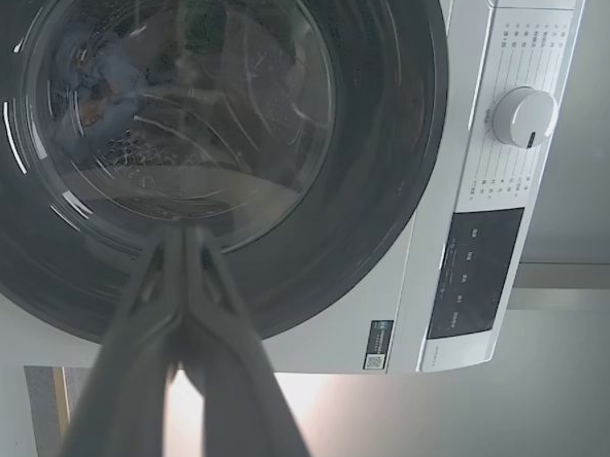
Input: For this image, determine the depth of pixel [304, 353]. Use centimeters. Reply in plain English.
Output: 53.5 cm or so.
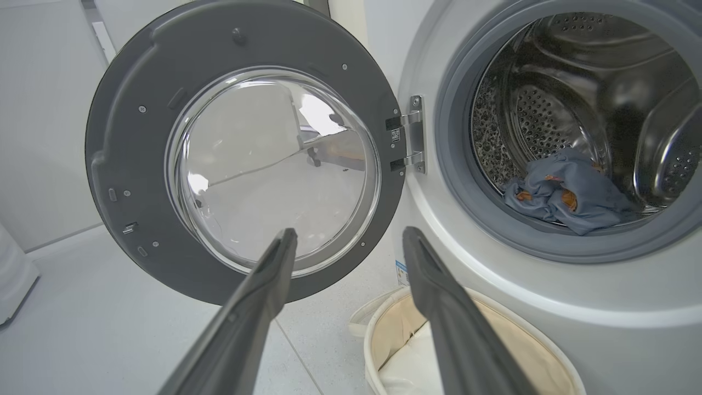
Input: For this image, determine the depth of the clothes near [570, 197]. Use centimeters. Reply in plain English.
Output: 40.3 cm or so.
